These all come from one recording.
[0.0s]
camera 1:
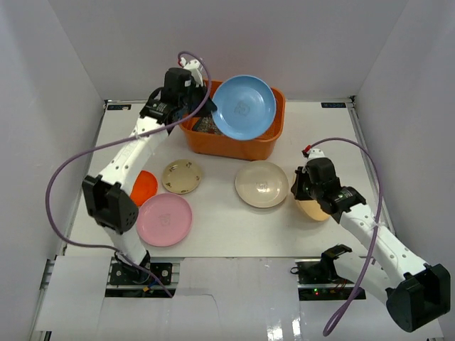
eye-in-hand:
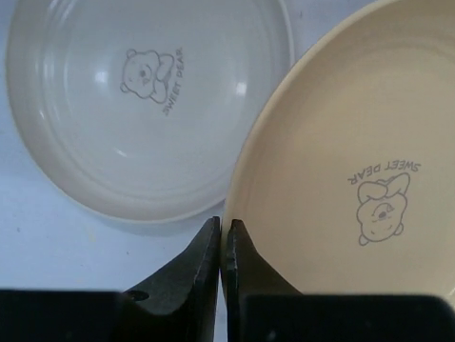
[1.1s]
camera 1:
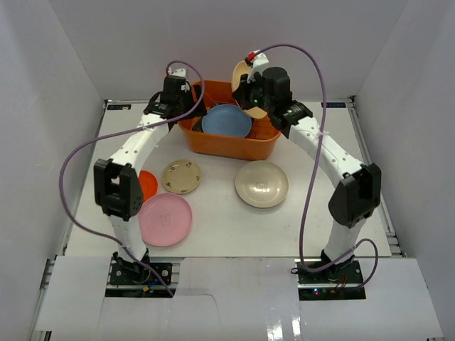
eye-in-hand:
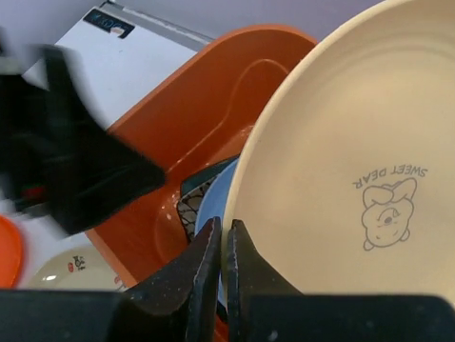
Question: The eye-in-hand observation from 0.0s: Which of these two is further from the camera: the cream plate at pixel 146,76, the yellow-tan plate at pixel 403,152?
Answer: The cream plate.

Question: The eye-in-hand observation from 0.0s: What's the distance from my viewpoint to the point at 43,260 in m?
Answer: 0.295 metres.

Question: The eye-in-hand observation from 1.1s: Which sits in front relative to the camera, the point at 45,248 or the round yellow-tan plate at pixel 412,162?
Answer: The round yellow-tan plate at pixel 412,162.

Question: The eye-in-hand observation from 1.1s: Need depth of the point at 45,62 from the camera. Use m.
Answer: 0.180 metres.

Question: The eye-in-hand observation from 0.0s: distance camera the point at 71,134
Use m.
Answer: 0.277 metres.

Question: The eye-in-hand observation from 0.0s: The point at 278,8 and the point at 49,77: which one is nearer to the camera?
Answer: The point at 278,8.

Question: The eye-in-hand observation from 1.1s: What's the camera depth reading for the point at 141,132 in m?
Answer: 0.377 metres.

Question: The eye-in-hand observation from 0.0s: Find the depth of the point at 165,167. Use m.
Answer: 0.257 metres.

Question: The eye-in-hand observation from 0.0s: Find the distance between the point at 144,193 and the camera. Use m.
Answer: 0.258 metres.

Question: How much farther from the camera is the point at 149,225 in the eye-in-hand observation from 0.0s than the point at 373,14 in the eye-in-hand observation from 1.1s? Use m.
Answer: 0.141 metres.

